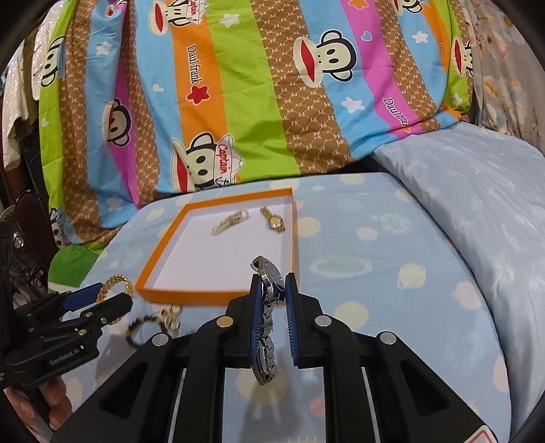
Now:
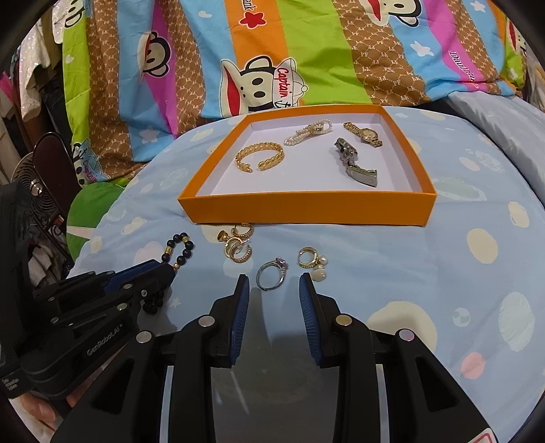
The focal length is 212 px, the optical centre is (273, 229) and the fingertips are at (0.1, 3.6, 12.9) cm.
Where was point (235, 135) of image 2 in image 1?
[177, 224]
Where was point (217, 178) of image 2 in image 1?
[160, 266]
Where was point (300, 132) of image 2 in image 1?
[222, 223]
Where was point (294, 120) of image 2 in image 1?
[222, 207]
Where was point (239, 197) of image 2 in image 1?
[173, 292]
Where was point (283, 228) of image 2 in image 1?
[202, 309]
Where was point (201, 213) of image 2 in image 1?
[150, 297]
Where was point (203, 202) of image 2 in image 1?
[149, 291]
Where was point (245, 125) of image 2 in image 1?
[184, 213]
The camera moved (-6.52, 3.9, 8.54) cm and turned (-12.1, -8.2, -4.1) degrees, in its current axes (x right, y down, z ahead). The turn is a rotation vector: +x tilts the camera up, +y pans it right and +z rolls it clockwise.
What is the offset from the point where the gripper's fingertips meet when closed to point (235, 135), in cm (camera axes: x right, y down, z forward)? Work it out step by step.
Same point in image 1: (177, 224)
Lens distortion: too large to triangulate
Depth: about 26.6 cm
Right of the camera: about -5.1 cm
Down from the camera: about -12.7 cm
Offset = (right, down, depth) - fingertips = (-5.1, -12.7, 26.6) - (0.1, 3.6, 12.9) = (-5.2, -16.3, 13.7) cm
Would the fingertips close on that exact spot? no
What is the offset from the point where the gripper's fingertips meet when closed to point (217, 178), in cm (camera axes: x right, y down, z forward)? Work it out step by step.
Same point in image 1: (160, 266)
Lens distortion: too large to triangulate
Depth: about 22.9 cm
Right of the camera: about -6.4 cm
Down from the camera: about -5.7 cm
Offset = (right, down, depth) - fingertips = (-6.4, -5.7, 22.9) - (0.1, 3.6, 12.9) = (-6.5, -9.3, 10.0) cm
Would the fingertips close on that exact spot? no
